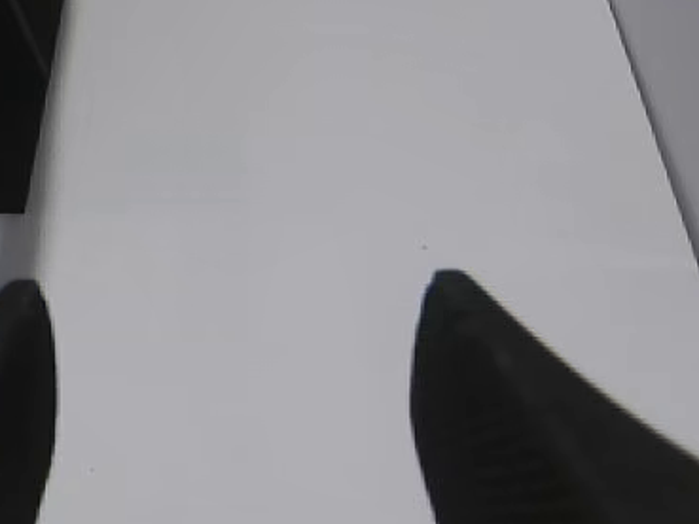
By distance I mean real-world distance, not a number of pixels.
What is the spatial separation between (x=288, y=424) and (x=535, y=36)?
26.6 centimetres

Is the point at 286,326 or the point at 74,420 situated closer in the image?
the point at 74,420

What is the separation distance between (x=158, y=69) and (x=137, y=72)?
0.011 m

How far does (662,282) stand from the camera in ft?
1.440

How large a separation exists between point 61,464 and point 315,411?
99 millimetres

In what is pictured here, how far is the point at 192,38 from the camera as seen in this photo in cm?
47.0

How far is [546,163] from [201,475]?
22.6cm

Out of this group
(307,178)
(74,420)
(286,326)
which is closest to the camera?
(74,420)

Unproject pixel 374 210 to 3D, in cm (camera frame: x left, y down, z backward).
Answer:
(-1.1, -2.4, -43.2)

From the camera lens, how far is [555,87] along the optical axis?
494mm

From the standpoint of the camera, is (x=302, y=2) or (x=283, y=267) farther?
(x=302, y=2)

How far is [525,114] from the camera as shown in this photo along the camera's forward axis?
48.0cm

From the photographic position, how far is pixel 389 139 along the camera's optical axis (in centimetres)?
45.6

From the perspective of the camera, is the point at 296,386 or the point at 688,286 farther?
the point at 688,286

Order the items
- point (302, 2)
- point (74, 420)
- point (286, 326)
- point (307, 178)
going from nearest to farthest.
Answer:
point (74, 420)
point (286, 326)
point (307, 178)
point (302, 2)

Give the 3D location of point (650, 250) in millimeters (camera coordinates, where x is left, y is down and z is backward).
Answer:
(-137, -6, -448)

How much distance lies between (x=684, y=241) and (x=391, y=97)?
152mm

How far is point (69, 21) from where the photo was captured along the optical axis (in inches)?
18.21

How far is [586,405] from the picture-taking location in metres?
0.090

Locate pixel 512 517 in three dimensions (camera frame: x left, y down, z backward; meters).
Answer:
(-0.015, 0.024, -0.095)

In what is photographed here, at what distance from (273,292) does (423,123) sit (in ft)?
0.411

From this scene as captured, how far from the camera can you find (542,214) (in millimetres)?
448

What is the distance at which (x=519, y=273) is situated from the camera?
42.8 cm
